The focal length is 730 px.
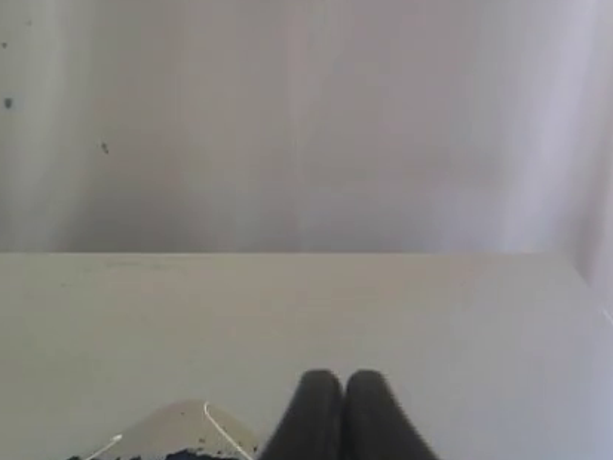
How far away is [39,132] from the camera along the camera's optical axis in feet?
2.823

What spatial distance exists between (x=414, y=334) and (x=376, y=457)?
579 mm

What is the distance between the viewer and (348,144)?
86.1 cm

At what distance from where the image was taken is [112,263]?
0.799 metres

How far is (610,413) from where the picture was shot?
0.555 metres

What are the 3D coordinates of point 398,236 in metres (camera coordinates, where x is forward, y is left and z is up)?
(0.907, -0.115, -0.008)

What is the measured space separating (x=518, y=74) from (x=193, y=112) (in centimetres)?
37.3

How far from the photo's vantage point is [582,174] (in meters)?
0.868

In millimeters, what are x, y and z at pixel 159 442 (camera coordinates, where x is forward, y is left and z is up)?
(514, 102, -148)

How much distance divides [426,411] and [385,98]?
1.324ft

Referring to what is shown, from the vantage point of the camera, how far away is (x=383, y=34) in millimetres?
813

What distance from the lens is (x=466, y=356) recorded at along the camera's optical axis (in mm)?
626

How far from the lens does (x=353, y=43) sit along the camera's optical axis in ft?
2.681

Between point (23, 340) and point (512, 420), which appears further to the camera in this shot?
point (23, 340)

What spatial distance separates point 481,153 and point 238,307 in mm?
358

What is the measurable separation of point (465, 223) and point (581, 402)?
363 millimetres

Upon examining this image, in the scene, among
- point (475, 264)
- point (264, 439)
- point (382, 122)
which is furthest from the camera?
point (382, 122)

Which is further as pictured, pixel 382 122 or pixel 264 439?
pixel 382 122

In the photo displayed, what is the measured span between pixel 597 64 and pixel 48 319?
2.106ft

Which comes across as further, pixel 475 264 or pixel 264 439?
pixel 475 264

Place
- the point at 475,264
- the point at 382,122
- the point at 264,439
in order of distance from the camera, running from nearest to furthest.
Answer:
1. the point at 264,439
2. the point at 475,264
3. the point at 382,122

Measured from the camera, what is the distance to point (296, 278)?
0.761 meters

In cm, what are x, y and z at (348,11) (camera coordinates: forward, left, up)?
(80.4, -4.6, 24.0)
